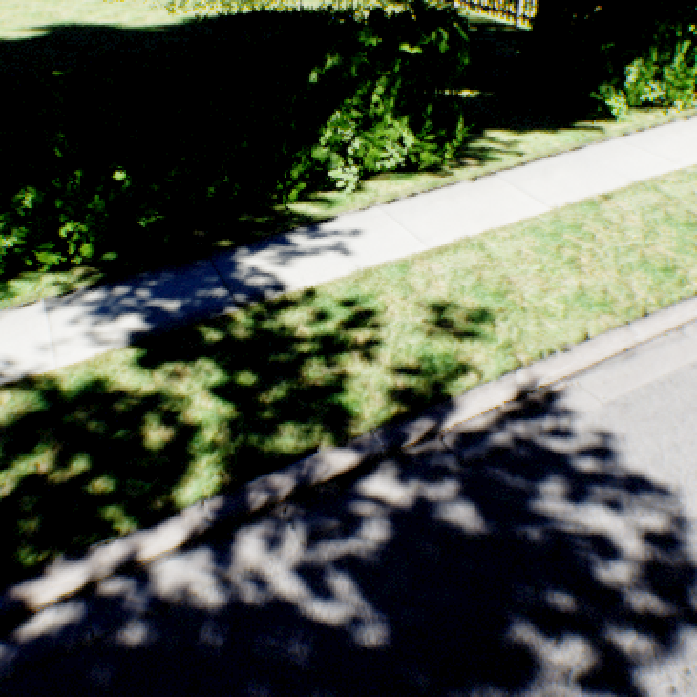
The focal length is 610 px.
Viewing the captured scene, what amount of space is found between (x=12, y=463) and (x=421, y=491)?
308 centimetres

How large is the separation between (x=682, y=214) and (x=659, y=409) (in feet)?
10.4

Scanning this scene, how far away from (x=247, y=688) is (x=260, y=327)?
117 inches

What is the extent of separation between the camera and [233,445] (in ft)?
15.8

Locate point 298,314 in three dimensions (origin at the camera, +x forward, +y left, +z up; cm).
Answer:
(599, 50, 37)

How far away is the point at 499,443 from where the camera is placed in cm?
498

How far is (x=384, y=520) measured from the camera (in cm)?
450

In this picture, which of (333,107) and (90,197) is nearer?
(90,197)

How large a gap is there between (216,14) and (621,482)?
1732 cm

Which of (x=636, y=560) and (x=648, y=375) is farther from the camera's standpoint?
(x=648, y=375)

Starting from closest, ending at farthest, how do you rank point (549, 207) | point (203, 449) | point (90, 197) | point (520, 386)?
point (203, 449)
point (520, 386)
point (90, 197)
point (549, 207)

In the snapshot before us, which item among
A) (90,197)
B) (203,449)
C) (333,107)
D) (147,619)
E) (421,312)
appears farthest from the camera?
(333,107)

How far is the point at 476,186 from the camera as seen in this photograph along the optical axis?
25.9 ft

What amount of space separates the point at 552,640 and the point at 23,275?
6.16m

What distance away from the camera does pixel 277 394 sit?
17.1 feet

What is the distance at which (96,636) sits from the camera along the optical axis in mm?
3945

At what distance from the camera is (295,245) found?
6.93 meters

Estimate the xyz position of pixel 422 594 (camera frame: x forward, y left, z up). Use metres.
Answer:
(4.13, -0.44, -1.47)

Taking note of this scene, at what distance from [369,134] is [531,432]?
4148mm

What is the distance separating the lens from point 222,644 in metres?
3.92

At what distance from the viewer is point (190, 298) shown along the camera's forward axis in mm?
6211

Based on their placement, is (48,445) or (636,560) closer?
(636,560)

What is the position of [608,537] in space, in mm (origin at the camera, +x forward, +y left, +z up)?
(4408, -1681, -1182)
